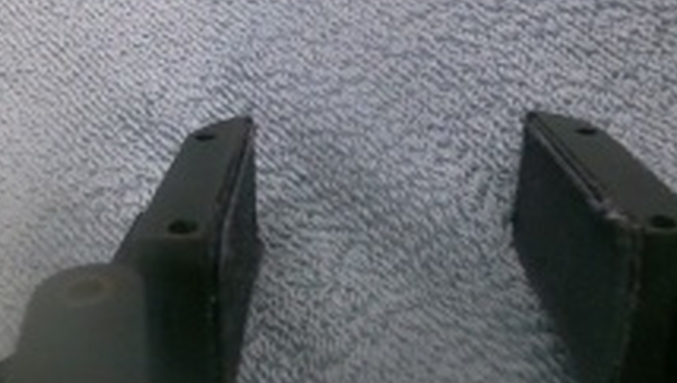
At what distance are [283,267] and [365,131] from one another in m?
0.035

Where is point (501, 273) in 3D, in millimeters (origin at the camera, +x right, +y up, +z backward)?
(24, -12, -105)

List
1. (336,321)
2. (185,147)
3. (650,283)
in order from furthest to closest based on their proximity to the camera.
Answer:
(336,321)
(185,147)
(650,283)

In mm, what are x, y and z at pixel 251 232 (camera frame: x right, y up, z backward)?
(-13, -6, -102)

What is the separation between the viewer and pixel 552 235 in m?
0.089

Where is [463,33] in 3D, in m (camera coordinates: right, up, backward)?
(0.026, 0.033, -0.142)

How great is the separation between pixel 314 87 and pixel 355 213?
0.098 feet

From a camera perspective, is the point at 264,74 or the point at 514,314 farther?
the point at 264,74

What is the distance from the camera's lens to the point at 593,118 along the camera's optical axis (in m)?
0.127

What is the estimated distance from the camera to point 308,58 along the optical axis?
0.147 metres

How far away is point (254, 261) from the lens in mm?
105

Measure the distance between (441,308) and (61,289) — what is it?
0.071 m

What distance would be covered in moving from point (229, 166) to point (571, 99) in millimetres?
73

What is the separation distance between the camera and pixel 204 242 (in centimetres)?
7.4

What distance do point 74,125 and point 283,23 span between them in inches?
2.06

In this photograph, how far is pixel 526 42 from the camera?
0.138 metres

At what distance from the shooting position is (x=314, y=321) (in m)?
0.119

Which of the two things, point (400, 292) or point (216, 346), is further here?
point (400, 292)

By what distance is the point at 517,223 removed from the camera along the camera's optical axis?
0.337 ft

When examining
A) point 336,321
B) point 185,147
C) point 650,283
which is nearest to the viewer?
point 650,283

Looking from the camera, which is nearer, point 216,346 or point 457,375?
point 216,346

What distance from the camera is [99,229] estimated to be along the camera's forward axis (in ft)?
0.434

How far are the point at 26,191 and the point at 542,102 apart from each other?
11.1 cm
